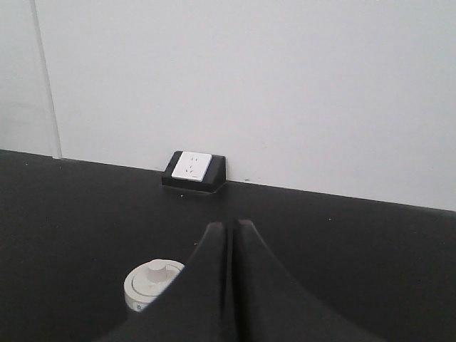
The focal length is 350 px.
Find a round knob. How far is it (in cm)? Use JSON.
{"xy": [157, 274], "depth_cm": 42.3}
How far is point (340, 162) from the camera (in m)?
0.820
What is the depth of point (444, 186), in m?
0.758
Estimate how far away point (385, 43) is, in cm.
70.8
